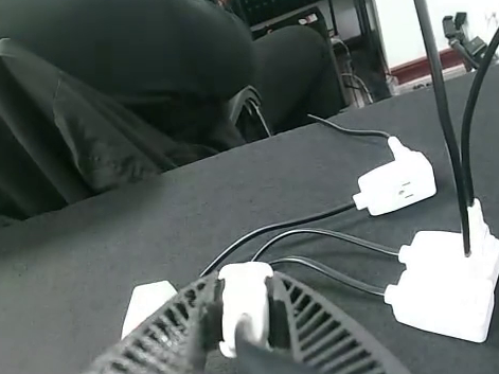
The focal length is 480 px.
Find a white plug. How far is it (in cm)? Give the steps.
Position in the image: (443, 295)
Edge pixels: (399, 254), (497, 276)
Size in the image = √((497 − 399)² + (276 − 254)²) = 100 px
Actual size ≈ 5.5 cm
Distance from the camera = focal length × actual size ÷ size in the image = 480 × 5.5 ÷ 100 = 26.4 cm
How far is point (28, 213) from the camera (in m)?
0.48
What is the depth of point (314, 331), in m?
0.10
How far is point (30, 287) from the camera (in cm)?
44.0
